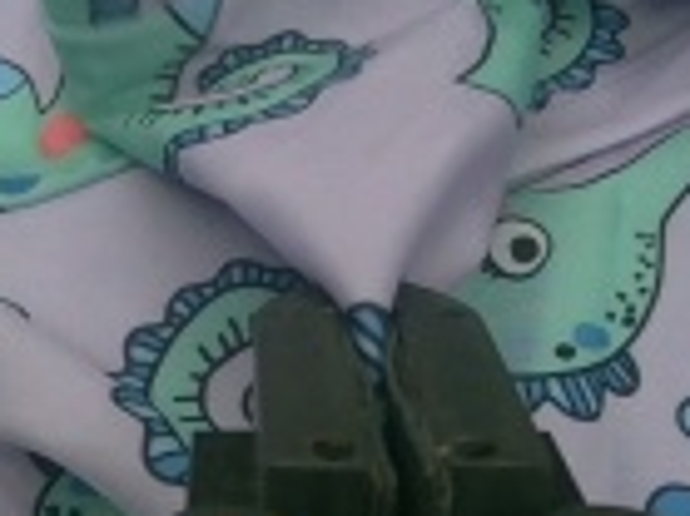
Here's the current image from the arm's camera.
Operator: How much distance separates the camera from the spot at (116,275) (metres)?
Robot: roughly 0.118 metres
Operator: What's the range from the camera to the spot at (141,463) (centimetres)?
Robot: roughly 9.8 centimetres
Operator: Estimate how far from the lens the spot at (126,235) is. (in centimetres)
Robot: roughly 12.3 centimetres
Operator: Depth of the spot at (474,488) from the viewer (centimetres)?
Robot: roughly 7.6 centimetres
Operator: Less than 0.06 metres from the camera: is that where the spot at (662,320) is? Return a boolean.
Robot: false
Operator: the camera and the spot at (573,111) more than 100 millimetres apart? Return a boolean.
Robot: true
